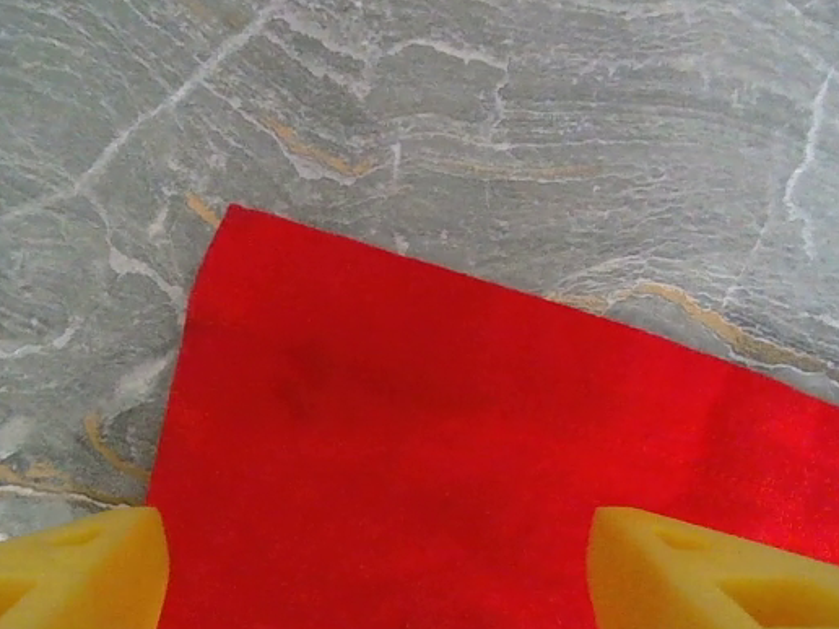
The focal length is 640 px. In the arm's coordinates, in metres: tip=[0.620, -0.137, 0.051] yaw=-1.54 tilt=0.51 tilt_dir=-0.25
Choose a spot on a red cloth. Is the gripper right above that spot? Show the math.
Red cloth: at (400, 433)
Going straight down, the gripper lands at: (359, 508)
Gap right in the picture ≈ 0.007 m
Gap up in the picture ≈ 0.013 m
Picture right, in the arm's axes = (cos(yaw), sin(yaw)) = (cos(-1.54), sin(-1.54)) = (0.031, -1.000)
Picture up, in the arm's axes = (-sin(yaw), cos(yaw)) = (1.000, 0.031)
Move = gap right * picture right + gap up * picture up = 0.007 * (0.031, -1.000) + 0.013 * (1.000, 0.031) = (0.013, -0.007) m
New position = tip + move = (0.620, -0.137) + (0.013, -0.007) = (0.633, -0.144) m
Distance to move = sqrt(0.013^2 + (-0.007)^2) = 0.015 m
Lined up (within 0.02 m)? 0.015 < 0.02, so yes
